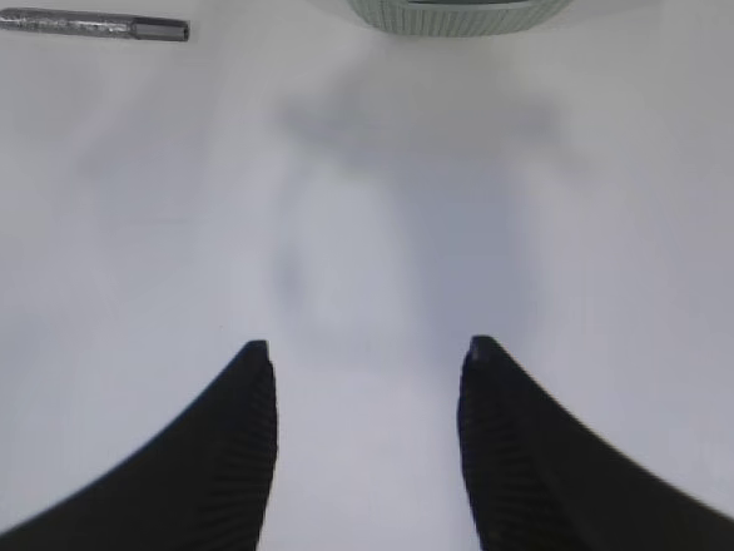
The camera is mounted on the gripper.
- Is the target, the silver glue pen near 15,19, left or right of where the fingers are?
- Left.
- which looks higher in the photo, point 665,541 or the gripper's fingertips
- In the photo, the gripper's fingertips appear higher than point 665,541.
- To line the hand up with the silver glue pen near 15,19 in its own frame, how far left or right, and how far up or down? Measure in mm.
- Go 216mm to the left and 30mm up.
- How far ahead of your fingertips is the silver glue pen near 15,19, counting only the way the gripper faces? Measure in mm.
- I'd say 319mm.
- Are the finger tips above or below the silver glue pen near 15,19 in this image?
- The finger tips appear below the silver glue pen near 15,19 in the image.
